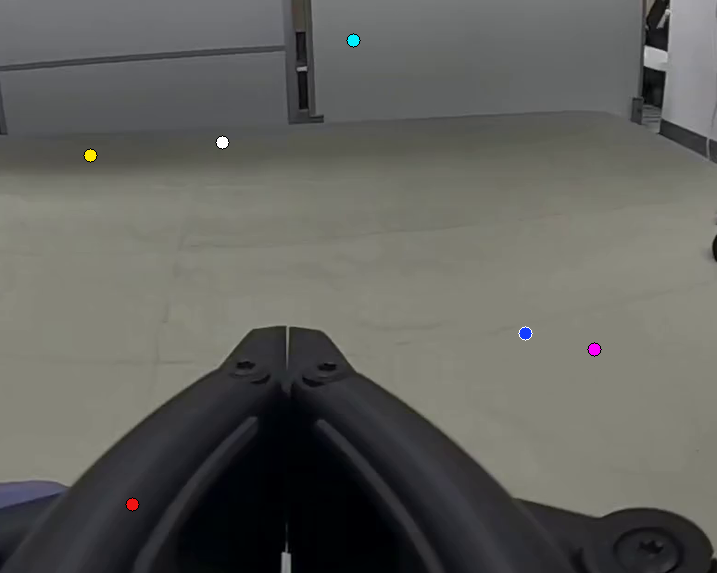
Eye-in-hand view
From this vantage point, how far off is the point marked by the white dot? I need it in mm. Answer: 1026 millimetres from the camera.
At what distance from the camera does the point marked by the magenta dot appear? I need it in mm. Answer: Its depth is about 483 millimetres.
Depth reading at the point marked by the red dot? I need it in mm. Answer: About 74 millimetres.
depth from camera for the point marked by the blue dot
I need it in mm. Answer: I'd say 508 millimetres.
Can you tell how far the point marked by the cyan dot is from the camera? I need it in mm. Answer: Somewhere near 1417 millimetres.
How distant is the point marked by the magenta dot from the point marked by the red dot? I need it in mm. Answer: It comes to 483 millimetres.
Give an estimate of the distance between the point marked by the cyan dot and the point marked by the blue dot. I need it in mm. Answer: 1198 millimetres or so.
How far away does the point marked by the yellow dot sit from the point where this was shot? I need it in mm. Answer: That's 954 millimetres.
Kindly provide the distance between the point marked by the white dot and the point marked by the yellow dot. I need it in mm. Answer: Around 280 millimetres.
